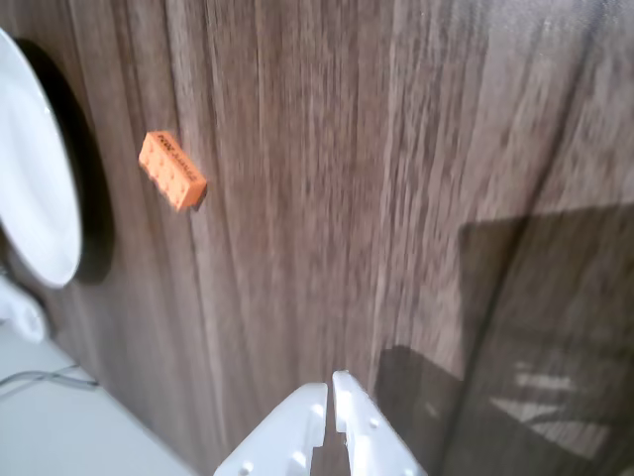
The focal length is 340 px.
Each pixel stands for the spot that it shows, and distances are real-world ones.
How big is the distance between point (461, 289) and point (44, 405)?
0.490m

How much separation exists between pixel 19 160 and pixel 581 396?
1.280 feet

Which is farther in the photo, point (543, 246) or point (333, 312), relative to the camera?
point (333, 312)

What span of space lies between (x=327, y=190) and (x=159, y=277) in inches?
5.88

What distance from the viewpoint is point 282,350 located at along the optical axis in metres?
0.178

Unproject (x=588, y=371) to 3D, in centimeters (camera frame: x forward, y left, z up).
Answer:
(9.7, -8.6, -3.2)

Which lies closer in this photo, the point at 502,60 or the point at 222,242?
the point at 502,60

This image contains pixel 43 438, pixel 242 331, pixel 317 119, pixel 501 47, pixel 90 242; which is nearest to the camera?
pixel 501 47

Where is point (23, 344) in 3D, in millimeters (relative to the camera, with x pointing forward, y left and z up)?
(493, 381, -121)

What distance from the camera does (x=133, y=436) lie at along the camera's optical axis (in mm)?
366

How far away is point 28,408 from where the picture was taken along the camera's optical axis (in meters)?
0.414

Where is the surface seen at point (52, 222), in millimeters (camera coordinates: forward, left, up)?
(294, 202, 31)

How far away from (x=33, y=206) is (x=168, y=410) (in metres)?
0.216

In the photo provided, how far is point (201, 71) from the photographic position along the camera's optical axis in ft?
0.497

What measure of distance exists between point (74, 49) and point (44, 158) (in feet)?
0.315

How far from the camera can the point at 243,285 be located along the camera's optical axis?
0.182 metres

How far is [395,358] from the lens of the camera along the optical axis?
13.7 cm

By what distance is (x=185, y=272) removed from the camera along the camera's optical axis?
21.2cm

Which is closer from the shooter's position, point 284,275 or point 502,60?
point 502,60

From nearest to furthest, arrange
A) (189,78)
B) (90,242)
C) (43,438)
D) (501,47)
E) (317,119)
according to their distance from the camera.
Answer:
(501,47)
(317,119)
(189,78)
(90,242)
(43,438)

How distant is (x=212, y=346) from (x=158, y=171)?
111mm

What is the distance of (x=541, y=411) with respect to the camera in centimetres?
10.9

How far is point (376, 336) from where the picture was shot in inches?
5.48
